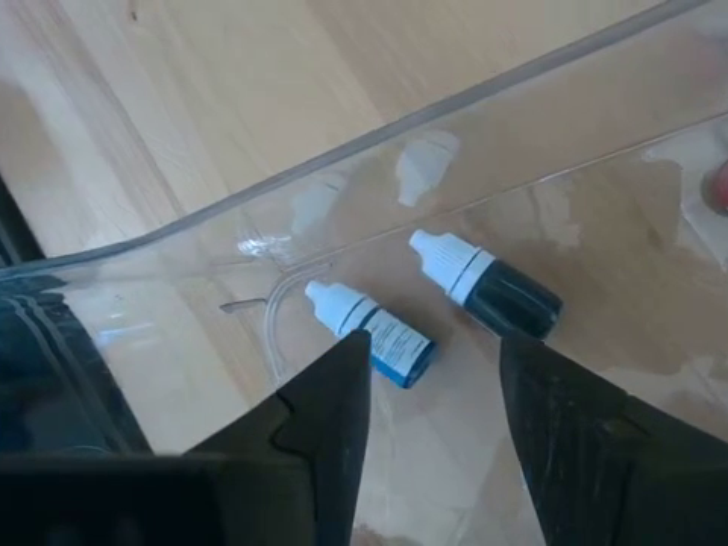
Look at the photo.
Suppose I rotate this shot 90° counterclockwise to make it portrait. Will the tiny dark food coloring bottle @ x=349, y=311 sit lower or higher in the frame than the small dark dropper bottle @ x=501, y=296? lower
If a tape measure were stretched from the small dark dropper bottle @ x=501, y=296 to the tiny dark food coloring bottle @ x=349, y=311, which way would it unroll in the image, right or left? left
